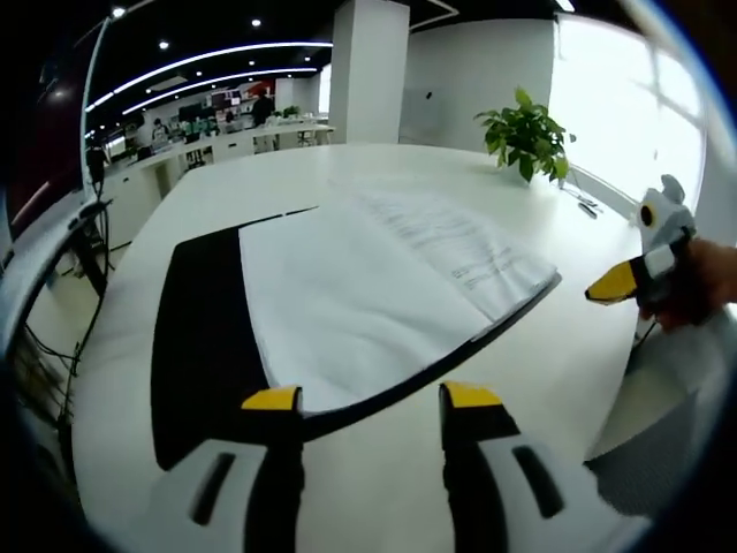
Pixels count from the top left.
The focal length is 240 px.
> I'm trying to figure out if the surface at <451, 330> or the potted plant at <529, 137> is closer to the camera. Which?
surface at <451, 330>
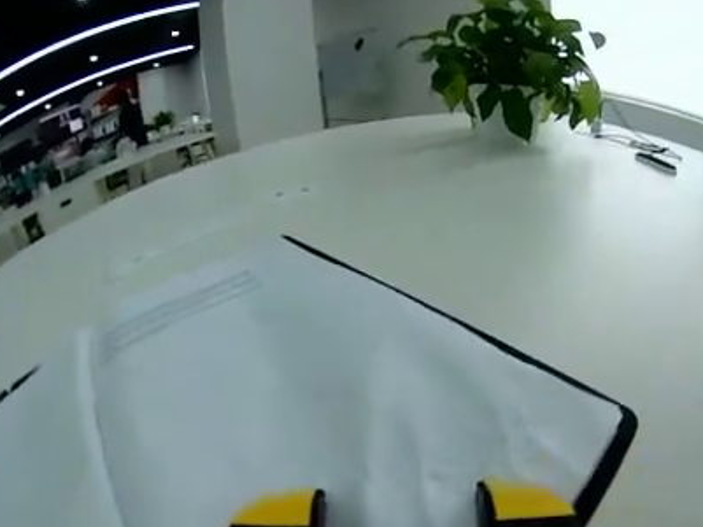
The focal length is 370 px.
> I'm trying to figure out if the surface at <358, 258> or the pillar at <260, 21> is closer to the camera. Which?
surface at <358, 258>
